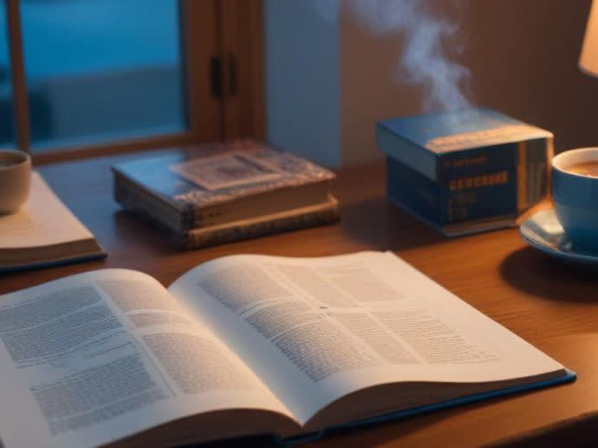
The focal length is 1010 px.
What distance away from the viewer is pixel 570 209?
1.04m

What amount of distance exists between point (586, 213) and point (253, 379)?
1.43 feet

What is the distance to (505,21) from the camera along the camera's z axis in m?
1.57

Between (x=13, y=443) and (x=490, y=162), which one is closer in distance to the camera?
(x=13, y=443)

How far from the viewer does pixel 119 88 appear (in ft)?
22.3

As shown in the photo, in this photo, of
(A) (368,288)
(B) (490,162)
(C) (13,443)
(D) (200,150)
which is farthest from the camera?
(D) (200,150)

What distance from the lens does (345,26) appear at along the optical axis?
1.47 meters

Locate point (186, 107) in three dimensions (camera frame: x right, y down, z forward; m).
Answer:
(-0.19, -0.19, 1.69)

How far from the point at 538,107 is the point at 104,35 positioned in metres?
6.51

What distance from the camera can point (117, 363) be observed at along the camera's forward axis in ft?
2.59

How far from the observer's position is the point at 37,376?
0.79 metres

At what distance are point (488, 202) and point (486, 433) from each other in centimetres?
50

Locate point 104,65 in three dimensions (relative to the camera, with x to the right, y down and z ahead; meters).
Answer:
(-1.37, -1.12, 7.20)

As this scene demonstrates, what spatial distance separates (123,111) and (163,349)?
5.79 meters

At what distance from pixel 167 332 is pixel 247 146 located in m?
0.58

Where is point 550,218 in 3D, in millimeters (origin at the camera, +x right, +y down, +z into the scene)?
(292, -7, 1161)

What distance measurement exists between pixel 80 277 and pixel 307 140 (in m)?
0.68

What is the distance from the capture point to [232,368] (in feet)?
2.54

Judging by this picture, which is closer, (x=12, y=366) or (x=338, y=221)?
(x=12, y=366)

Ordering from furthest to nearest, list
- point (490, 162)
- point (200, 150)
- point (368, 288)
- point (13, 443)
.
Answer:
point (200, 150)
point (490, 162)
point (368, 288)
point (13, 443)

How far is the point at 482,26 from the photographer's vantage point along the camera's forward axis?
1545mm

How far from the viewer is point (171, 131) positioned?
66.5 inches

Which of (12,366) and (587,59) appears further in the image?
(587,59)
